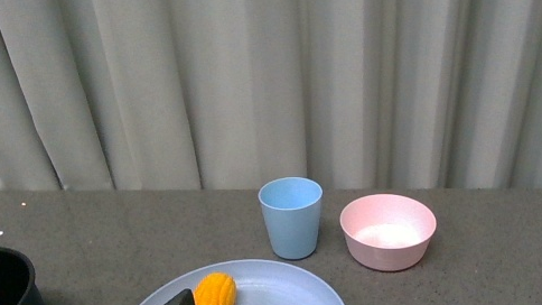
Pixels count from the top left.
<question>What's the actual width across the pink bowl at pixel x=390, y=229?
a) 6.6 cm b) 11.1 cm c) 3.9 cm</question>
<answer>b)</answer>
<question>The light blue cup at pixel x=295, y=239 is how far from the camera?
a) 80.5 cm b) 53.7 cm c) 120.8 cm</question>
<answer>b)</answer>
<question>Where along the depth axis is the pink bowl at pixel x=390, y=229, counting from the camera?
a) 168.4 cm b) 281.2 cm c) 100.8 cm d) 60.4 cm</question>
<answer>d)</answer>
